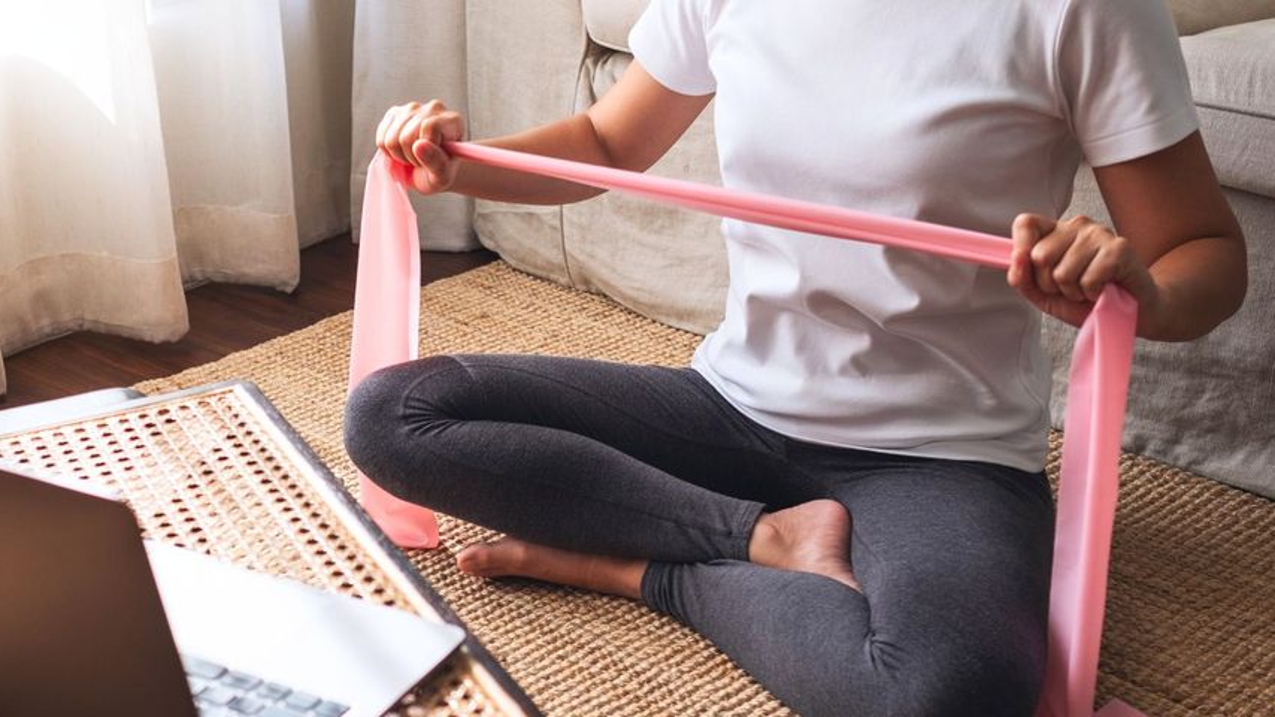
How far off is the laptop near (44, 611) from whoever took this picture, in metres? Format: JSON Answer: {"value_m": 1.17}
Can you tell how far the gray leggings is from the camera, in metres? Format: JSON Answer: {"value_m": 1.86}
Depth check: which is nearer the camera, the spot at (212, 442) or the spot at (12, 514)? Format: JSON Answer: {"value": "spot at (12, 514)"}
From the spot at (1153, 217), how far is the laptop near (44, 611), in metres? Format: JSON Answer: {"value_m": 0.84}
